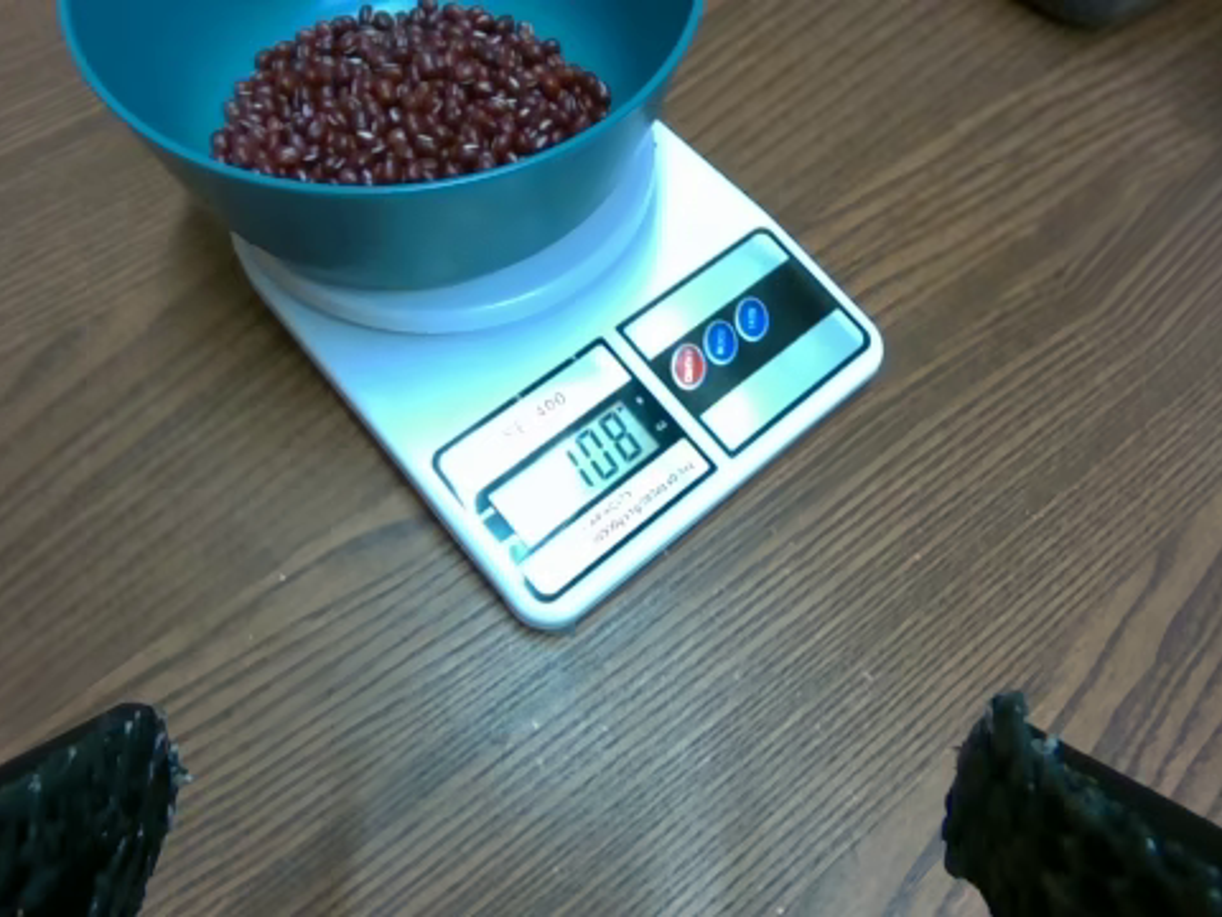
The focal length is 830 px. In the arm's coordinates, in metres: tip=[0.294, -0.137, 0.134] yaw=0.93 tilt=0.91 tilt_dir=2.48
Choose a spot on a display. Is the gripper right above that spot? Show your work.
Display: at (612, 444)
Where the gripper would land: (560, 818)
Error right in the image ≈ 0.014 m
Error up in the image ≈ 0.103 m
Image right, in the arm's axes = (cos(yaw), sin(yaw)) = (cos(0.93), sin(0.93)) = (0.598, 0.802)
Image up, in the arm's axes = (-sin(yaw), cos(yaw)) = (-0.802, 0.598)
Move = error right × image right + error up × image up = 0.014 × (0.598, 0.802) + 0.103 × (-0.802, 0.598) = (-0.074, 0.073) m
New position = tip + move = (0.294, -0.137) + (-0.074, 0.073) = (0.220, -0.064) m
Length of the move = √((-0.074)² + 0.073²) = 0.104 m
Lined up (within 0.02 m)? 0.104 ≥ 0.02, so no
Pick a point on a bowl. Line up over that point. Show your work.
Bowl: at (385, 238)
Where the gripper would land: (560, 818)
Error right in the image ≈ -0.044 m
Error up in the image ≈ 0.124 m
Image right, in the arm's axes = (cos(yaw), sin(yaw)) = (cos(0.93), sin(0.93)) = (0.598, 0.802)
Image up, in the arm's axes = (-sin(yaw), cos(yaw)) = (-0.802, 0.598)
Move = error right × image right + error up × image up = -0.044 × (0.598, 0.802) + 0.124 × (-0.802, 0.598) = (-0.126, 0.039) m
New position = tip + move = (0.294, -0.137) + (-0.126, 0.039) = (0.168, -0.098) m
Length of the move = √((-0.126)² + 0.039²) = 0.132 m
Already lined up (within 0.02 m)? 0.132 ≥ 0.02, so no
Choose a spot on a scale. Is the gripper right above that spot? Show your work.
Scale: at (579, 390)
Where the gripper would land: (560, 818)
Error right in the image ≈ 0.004 m
Error up in the image ≈ 0.120 m
Image right, in the arm's axes = (cos(yaw), sin(yaw)) = (cos(0.93), sin(0.93)) = (0.598, 0.802)
Image up, in the arm's axes = (-sin(yaw), cos(yaw)) = (-0.802, 0.598)
Move = error right × image right + error up × image up = 0.004 × (0.598, 0.802) + 0.120 × (-0.802, 0.598) = (-0.094, 0.075) m
New position = tip + move = (0.294, -0.137) + (-0.094, 0.075) = (0.200, -0.062) m
Length of the move = √((-0.094)² + 0.075²) = 0.120 m
Lined up (within 0.02 m)? 0.120 ≥ 0.02, so no
